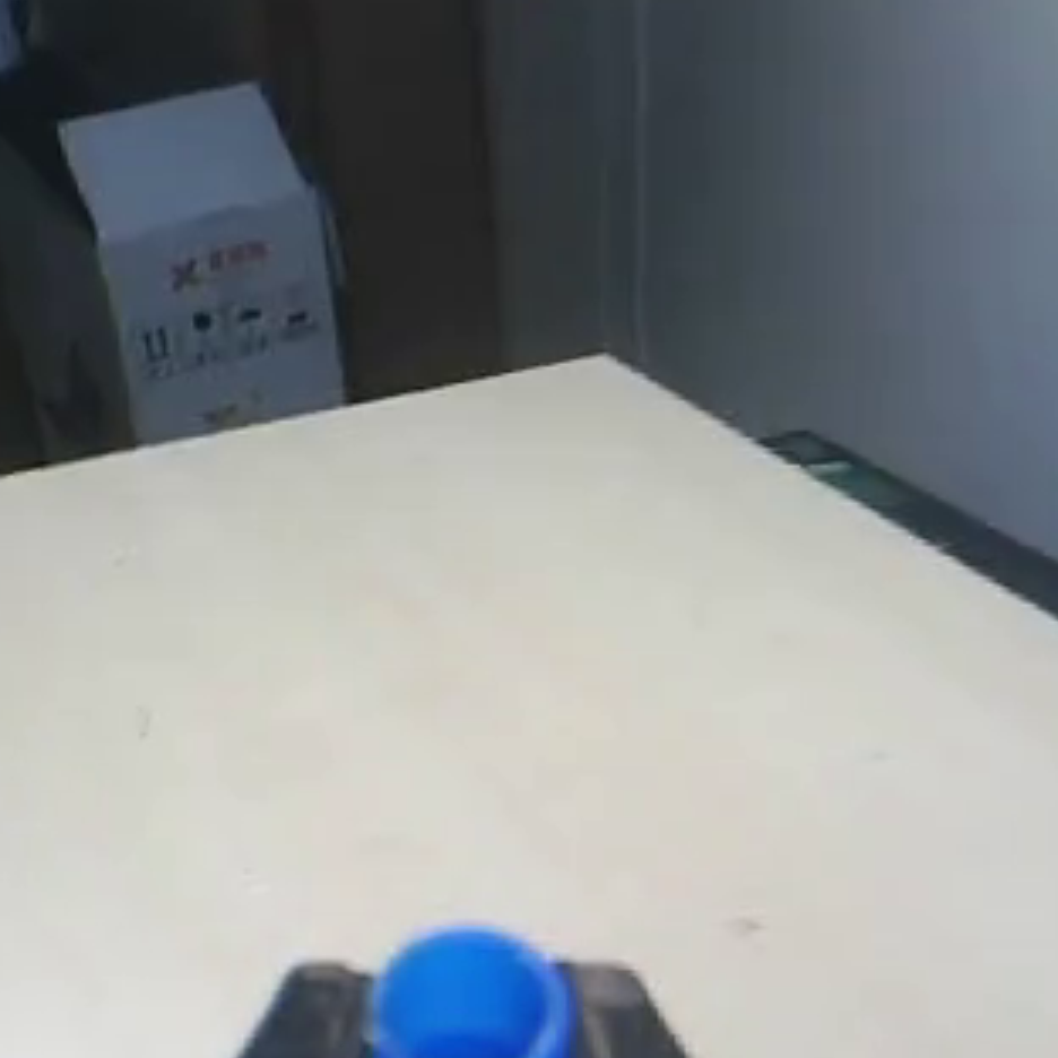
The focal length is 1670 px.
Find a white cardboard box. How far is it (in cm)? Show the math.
Pixel: (205, 306)
Opposite edges: (103, 287), (331, 232)
Span in pixels = √((331 - 103)² + (287 - 232)²) = 235 px
Physical span ≈ 21.8 cm
Depth = focal length · physical span / span in pixels = 1670 · 21.8 / 235 = 154.9 cm
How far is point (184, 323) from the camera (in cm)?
151.3
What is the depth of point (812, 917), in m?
0.464
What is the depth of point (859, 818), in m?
0.503
